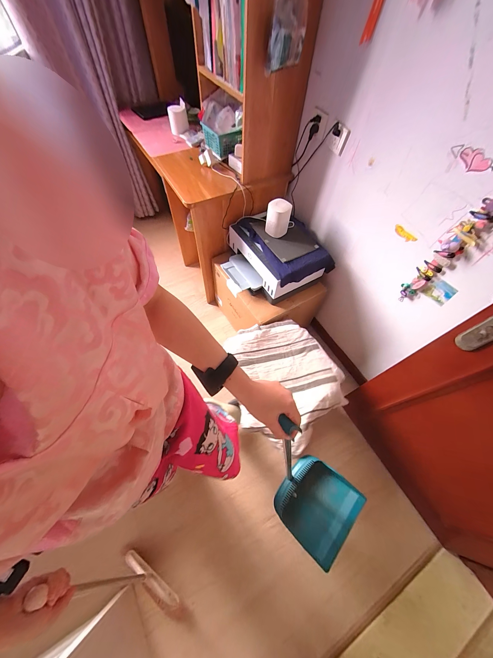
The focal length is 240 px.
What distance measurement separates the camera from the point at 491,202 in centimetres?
61.2

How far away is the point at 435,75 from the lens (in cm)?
66.3

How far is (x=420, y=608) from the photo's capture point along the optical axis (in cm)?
98.6

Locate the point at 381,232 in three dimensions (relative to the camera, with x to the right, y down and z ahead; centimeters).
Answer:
(52.7, -37.7, 91.6)

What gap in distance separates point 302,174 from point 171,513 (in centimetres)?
173.0

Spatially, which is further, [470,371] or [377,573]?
[377,573]

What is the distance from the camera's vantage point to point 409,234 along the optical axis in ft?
2.725

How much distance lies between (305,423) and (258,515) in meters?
0.562

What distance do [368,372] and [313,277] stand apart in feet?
2.232

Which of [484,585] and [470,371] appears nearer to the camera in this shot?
[470,371]

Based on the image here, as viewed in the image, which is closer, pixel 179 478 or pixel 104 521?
pixel 104 521

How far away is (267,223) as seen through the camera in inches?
42.08

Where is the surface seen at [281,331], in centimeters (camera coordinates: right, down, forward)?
(16.1, 1.0, 109.7)

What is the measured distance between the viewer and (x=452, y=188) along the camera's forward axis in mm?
681

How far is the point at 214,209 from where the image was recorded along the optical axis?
109.5cm

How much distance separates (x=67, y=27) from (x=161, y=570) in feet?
8.612

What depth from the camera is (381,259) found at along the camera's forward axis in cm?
97.7

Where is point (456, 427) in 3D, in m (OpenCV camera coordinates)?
(0.750, 0.350, 0.839)

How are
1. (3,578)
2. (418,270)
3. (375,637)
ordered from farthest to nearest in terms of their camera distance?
(375,637) → (418,270) → (3,578)

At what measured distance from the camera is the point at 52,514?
230mm

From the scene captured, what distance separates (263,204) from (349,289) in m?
0.618

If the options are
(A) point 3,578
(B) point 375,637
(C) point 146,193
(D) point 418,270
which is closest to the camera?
(A) point 3,578

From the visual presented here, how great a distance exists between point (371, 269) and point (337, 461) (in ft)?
3.187
